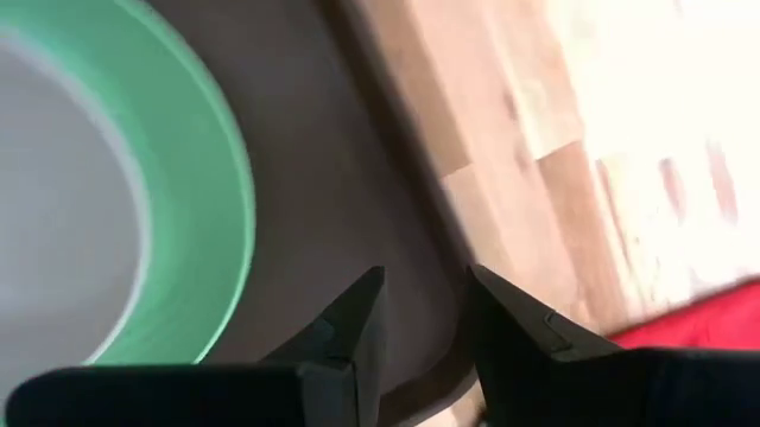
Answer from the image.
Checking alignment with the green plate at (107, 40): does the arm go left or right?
Left
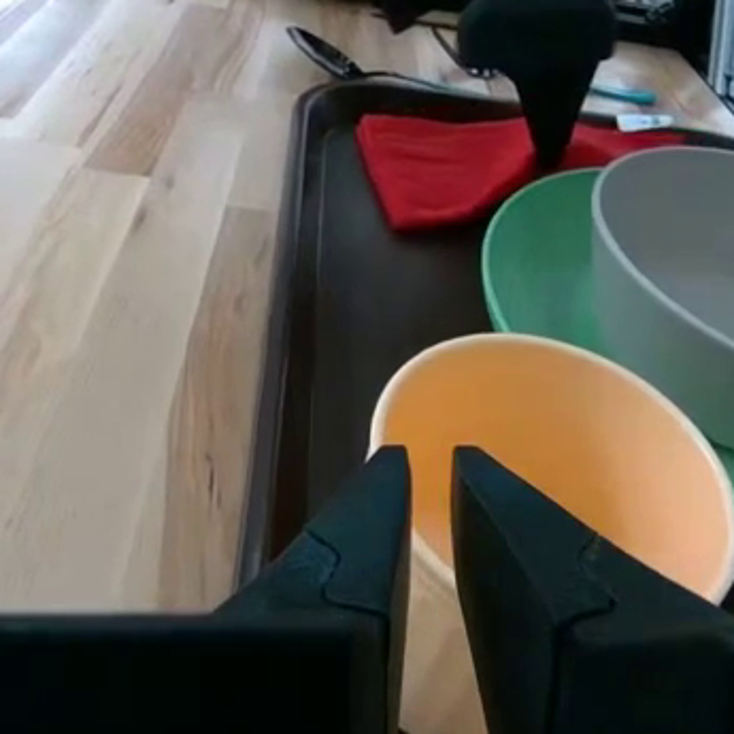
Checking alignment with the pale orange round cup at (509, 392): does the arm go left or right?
Right
